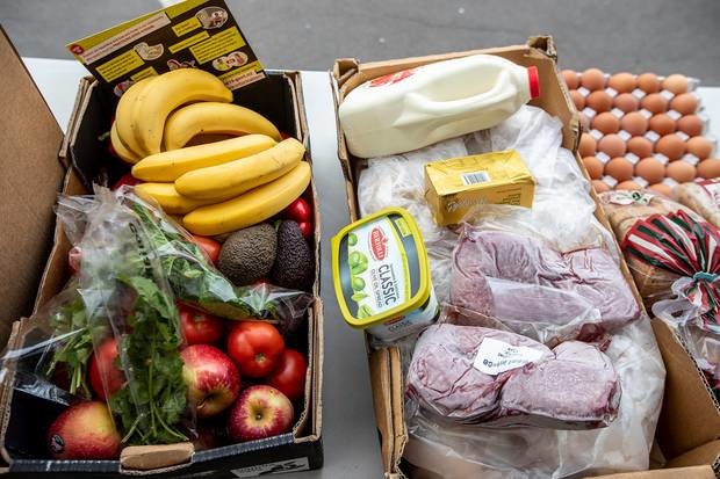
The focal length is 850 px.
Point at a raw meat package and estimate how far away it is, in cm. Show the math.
Position in the image: (509, 379)
Edge pixels: (409, 368), (618, 393)
Apparent size = √((618 - 409)² + (393 - 368)²) = 210 px
True size ≈ 21.3 cm
Distance from the camera = focal length · true size / apparent size = 850 · 21.3 / 210 = 86.2 cm
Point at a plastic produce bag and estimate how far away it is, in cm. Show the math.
Position in the image: (194, 266)
Edge pixels: (64, 196), (299, 324)
Apparent size = √((299 - 64)² + (324 - 196)²) = 268 px
True size ≈ 29.6 cm
Distance from the camera = focal length · true size / apparent size = 850 · 29.6 / 268 = 93.9 cm
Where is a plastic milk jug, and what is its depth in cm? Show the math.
Position in the image: (433, 103)
Edge pixels: (343, 126), (538, 78)
Apparent size = √((538 - 343)² + (126 - 78)²) = 201 px
True size ≈ 25.0 cm
Distance from the camera = focal length · true size / apparent size = 850 · 25.0 / 201 = 105.7 cm
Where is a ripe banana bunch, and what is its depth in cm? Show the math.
Position in the image: (225, 181)
Edge pixels: (137, 190), (309, 174)
Apparent size = √((309 - 137)² + (190 - 174)²) = 173 px
True size ≈ 20.2 cm
Distance from the camera = focal length · true size / apparent size = 850 · 20.2 / 173 = 99.2 cm
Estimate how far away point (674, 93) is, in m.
1.367
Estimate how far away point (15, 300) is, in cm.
95.8
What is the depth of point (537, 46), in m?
1.166
